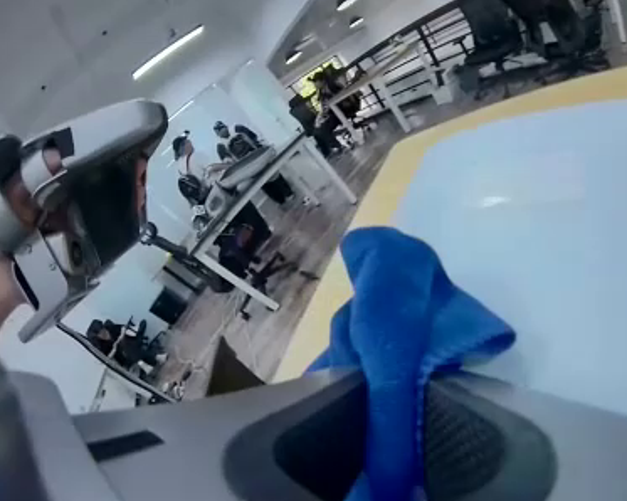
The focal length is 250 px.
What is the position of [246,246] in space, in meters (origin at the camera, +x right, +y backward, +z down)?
(-0.510, -2.007, -0.030)

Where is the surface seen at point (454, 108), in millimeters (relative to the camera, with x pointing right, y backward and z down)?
(1420, -2192, -1557)

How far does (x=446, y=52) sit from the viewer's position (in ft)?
7.94

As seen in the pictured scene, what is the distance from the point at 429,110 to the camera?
263.7cm

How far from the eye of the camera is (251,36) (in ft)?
13.77

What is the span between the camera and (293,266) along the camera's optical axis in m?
2.24

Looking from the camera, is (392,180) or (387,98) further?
(387,98)

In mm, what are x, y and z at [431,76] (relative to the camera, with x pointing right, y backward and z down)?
(1247, -2386, -2080)

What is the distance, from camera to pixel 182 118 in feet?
14.09

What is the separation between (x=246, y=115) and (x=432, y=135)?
515.5cm

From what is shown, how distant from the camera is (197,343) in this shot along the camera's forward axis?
2839 millimetres

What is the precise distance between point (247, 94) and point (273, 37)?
1.17 meters

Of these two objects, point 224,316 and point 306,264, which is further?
point 224,316

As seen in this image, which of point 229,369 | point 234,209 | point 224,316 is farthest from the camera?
point 224,316

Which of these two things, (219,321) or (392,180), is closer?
(392,180)

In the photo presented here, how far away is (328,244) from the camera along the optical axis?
2.13 meters

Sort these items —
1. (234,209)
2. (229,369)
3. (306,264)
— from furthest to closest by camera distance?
1. (306,264)
2. (234,209)
3. (229,369)

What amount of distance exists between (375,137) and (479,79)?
62.39 inches

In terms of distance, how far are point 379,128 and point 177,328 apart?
4.27 m

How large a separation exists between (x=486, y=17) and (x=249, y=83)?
14.206ft

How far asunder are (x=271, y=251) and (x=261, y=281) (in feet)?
2.60

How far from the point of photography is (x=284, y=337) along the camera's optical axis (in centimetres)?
169.6

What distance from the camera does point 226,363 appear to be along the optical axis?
0.73 metres
